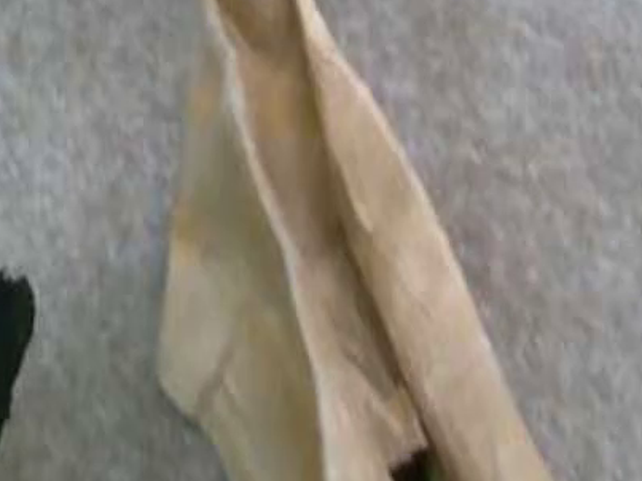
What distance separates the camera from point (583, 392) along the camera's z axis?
0.247 metres

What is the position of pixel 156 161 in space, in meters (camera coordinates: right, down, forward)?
(-0.049, -0.017, 0.231)

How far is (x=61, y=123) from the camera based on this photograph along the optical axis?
0.227m

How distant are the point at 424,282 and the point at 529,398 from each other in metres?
0.069

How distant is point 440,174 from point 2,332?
182 millimetres

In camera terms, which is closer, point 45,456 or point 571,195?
point 45,456

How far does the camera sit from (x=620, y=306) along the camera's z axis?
0.267 m

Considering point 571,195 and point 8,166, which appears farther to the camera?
point 571,195

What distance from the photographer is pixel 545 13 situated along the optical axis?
1.047ft

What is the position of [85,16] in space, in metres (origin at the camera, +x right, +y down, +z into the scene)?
(-0.074, -0.052, 0.245)

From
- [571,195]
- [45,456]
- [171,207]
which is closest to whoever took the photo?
[45,456]

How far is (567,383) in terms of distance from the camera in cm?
24.6

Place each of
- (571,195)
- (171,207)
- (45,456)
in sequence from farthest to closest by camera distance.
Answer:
(571,195) → (171,207) → (45,456)

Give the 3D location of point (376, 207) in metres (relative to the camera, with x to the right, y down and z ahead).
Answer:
(0.014, -0.006, 0.196)

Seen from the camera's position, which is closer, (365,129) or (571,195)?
(365,129)

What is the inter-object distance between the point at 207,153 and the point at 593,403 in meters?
0.139

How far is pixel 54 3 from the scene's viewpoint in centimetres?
24.4

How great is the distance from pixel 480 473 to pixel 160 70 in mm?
139

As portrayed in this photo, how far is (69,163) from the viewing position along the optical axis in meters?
0.222

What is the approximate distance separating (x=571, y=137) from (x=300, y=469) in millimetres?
172

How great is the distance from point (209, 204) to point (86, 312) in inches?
1.64

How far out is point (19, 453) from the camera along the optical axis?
0.606 ft

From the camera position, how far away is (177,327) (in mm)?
199
